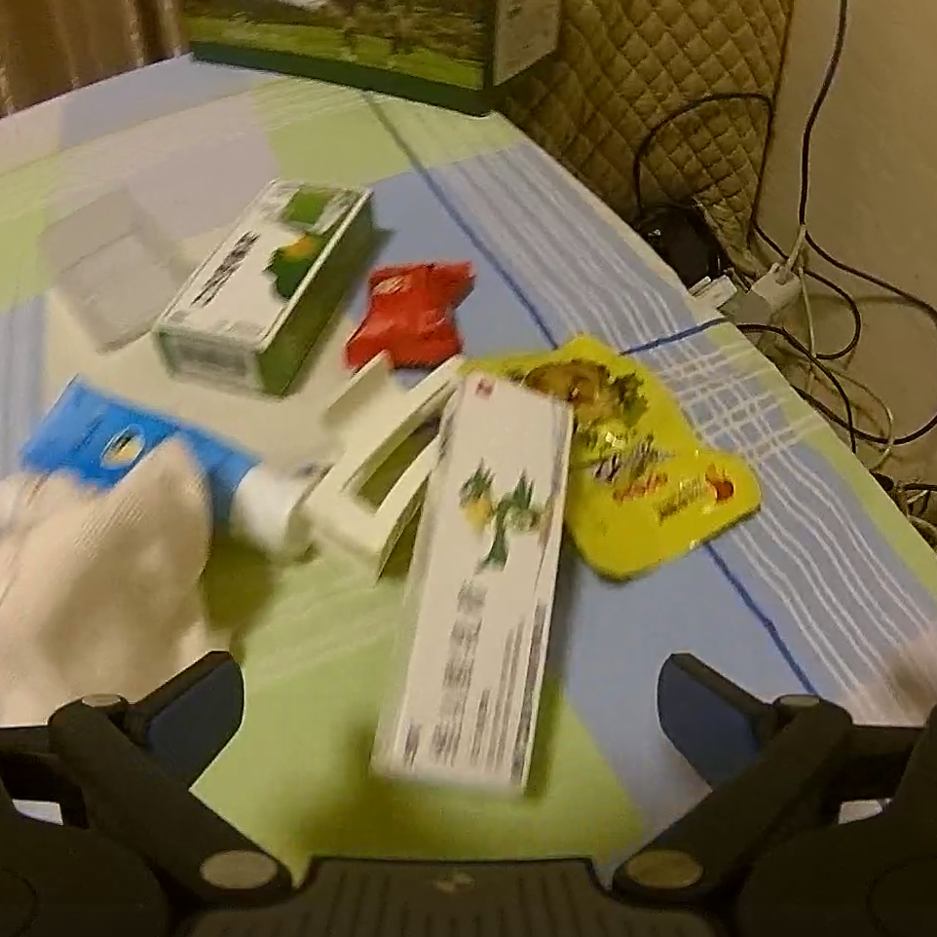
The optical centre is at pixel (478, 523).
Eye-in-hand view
pos of the yellow foil packet relative to cam, x right, y down, z forward, in centimetres -> (7.4, 0.3, 26.6)
